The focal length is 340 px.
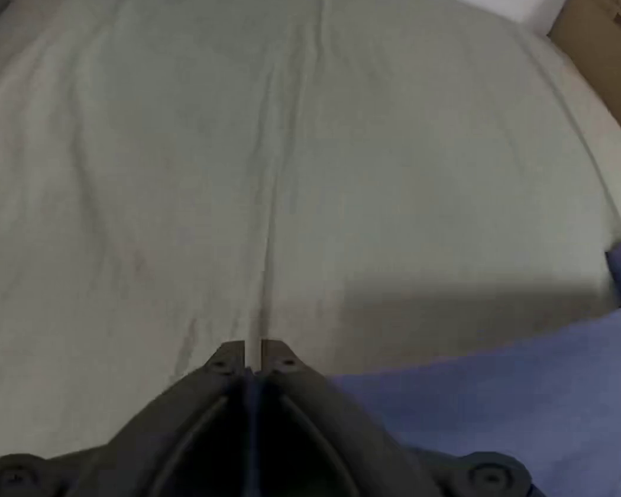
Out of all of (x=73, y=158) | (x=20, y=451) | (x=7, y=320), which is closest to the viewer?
(x=20, y=451)

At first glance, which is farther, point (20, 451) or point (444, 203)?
point (444, 203)

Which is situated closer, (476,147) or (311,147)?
(311,147)

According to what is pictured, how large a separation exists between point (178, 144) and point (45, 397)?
231 millimetres

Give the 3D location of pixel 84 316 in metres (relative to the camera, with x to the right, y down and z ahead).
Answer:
(-0.151, 0.052, 0.193)

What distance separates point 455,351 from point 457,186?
0.161 m

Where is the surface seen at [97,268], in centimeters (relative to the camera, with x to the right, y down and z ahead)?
(-15.1, 1.8, 20.9)

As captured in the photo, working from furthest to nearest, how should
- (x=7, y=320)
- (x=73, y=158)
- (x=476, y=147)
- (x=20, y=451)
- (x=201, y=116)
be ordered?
(x=476, y=147) → (x=201, y=116) → (x=73, y=158) → (x=7, y=320) → (x=20, y=451)

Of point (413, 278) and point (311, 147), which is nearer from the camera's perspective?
point (413, 278)

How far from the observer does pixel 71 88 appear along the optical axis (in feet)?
0.905

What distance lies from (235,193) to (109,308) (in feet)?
0.431

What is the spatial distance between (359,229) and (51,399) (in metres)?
0.260

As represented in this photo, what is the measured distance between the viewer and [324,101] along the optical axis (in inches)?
13.09

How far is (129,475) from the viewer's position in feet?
0.160

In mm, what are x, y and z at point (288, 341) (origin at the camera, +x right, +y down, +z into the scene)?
(-13, 63, 222)

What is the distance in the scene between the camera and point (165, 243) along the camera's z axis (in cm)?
23.0

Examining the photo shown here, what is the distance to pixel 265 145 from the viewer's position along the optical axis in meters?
0.289

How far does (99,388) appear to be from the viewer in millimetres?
177

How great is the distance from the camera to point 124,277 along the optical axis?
21.2 cm

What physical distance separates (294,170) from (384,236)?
0.309 feet

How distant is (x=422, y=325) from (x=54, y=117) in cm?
39.2

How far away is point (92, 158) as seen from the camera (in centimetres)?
24.5

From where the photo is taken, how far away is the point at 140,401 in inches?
7.12
